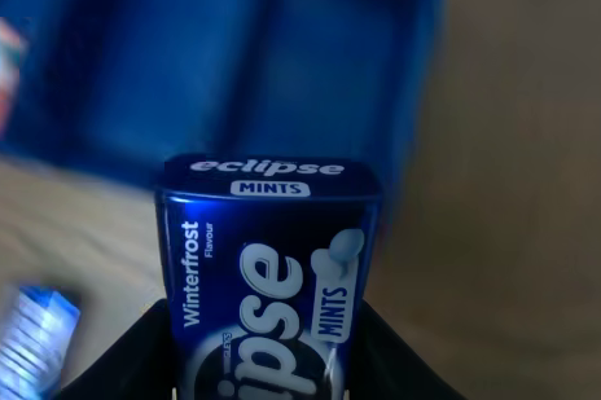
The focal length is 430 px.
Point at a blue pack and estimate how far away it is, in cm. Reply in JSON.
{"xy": [270, 219], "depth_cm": 6.1}
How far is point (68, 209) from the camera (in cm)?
28.8
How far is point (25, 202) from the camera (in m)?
0.290
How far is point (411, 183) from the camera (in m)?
0.285
